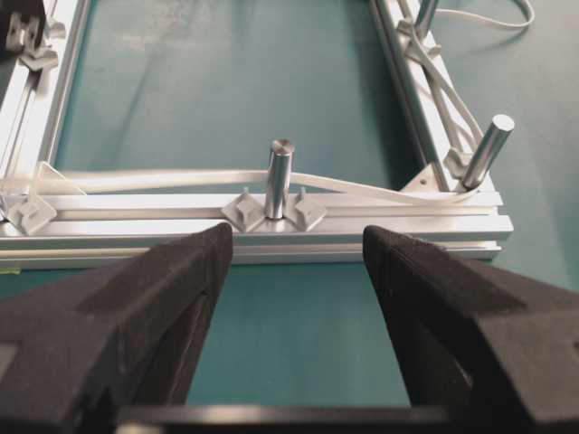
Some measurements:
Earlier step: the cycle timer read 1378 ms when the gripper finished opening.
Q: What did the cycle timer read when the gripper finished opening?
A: The cycle timer read 1378 ms.
Q: distance the pin at (281, 179) and the surface at (294, 117)
Round it. Don't use digits.
A: Thirteen centimetres
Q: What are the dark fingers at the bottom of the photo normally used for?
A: Gripping and holding objects
Q: I'm checking: the pin at (281, 179) further than 14 centimetres from the camera?
A: Yep
Q: I want to know how far the surface at (242, 333) is from the camera. Round it. Don't use digits.
A: Thirty centimetres
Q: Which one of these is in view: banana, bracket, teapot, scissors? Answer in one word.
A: Bracket
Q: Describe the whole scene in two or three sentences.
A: A frame of silver metal rails rests on a dark green surface, with shiny metal posts standing on it and small angled brackets at its joints. A pale, flexible strand runs along the rails and around the posts. Two dark gripper fingers reach in from the bottom of the view.
